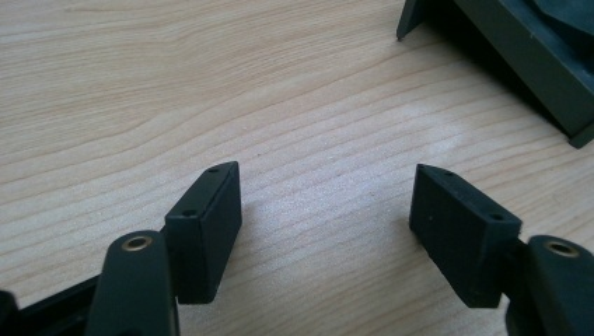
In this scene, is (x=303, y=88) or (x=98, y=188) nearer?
(x=98, y=188)

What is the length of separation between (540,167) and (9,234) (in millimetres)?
201

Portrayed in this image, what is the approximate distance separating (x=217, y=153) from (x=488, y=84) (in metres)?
0.129

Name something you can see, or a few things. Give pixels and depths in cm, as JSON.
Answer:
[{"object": "rack", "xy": [531, 63], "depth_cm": 12.1}]

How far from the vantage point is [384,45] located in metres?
0.156

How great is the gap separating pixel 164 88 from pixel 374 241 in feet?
0.372

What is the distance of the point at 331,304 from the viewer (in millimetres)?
96

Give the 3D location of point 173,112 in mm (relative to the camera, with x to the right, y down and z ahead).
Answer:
(-55, -25, 134)

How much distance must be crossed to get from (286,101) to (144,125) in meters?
0.062

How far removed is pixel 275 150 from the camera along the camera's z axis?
124mm

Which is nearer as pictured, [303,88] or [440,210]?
[440,210]

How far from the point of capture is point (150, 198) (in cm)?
11.4

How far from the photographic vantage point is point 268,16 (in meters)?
0.168

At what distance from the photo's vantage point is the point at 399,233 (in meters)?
0.108

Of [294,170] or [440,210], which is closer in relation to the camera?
[440,210]

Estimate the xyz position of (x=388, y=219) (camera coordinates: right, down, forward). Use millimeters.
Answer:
(33, 18, 111)

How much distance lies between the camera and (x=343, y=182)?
0.386 ft

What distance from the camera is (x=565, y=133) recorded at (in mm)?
129
